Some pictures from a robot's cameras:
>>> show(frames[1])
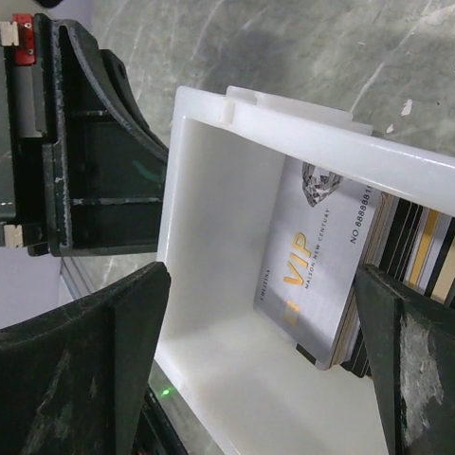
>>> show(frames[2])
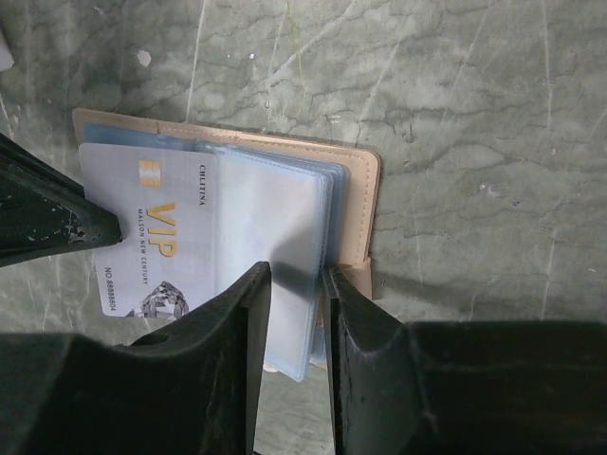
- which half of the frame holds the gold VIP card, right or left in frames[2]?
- Left.
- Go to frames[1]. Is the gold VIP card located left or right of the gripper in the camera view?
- Right.
